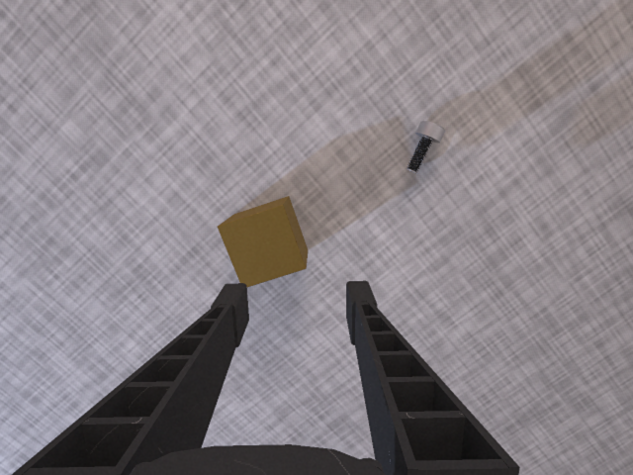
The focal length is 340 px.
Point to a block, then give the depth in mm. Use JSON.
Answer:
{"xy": [264, 241], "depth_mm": 185}

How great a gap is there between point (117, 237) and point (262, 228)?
0.109 m

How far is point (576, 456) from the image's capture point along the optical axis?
26.4cm

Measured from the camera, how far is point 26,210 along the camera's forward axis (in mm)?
220

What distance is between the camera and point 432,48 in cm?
19.6

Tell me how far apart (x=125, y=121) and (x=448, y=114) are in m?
0.194

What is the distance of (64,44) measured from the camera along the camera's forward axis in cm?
19.6

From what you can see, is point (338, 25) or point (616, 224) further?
point (616, 224)

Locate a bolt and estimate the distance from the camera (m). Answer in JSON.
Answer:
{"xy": [427, 137], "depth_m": 0.197}

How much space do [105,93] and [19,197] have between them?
89 millimetres

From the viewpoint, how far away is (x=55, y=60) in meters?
0.198

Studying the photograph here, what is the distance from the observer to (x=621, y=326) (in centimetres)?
23.7

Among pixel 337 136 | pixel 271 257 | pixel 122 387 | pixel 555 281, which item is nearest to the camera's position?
pixel 122 387

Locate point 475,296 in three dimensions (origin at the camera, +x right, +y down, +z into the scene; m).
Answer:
(0.107, 0.040, 0.232)

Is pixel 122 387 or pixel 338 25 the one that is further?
pixel 338 25

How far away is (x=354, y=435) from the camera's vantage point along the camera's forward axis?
0.260m

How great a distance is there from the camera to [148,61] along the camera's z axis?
0.198 metres

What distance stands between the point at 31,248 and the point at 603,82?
0.369m

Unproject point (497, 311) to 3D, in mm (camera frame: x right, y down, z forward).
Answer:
(123, 50, 235)
